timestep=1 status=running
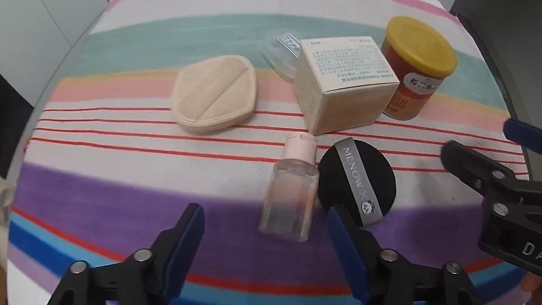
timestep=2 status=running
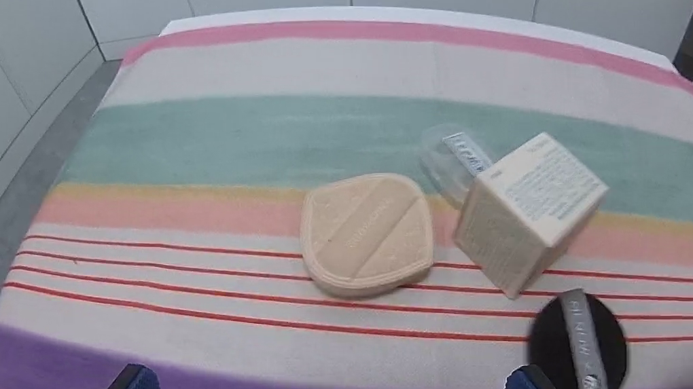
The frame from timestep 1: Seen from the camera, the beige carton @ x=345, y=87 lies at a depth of 11.9 cm.
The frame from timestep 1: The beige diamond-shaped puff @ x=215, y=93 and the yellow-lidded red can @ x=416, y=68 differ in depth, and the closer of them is the yellow-lidded red can.
